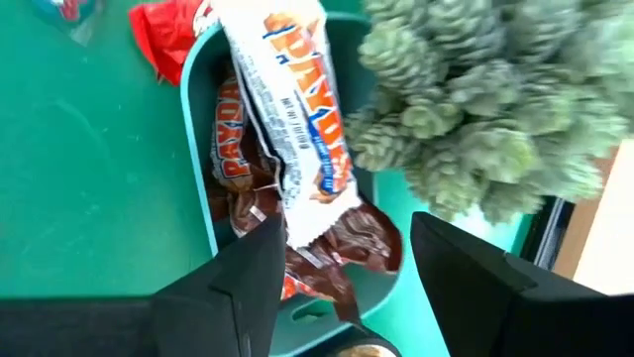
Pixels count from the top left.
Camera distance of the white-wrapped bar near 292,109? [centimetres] 11.9 centimetres
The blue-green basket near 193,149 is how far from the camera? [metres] 0.116 metres
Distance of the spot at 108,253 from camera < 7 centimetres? no
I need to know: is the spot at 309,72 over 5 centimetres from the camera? yes
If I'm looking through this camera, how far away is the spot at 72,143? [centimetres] 14.5 centimetres
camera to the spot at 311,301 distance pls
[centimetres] 18.8 centimetres
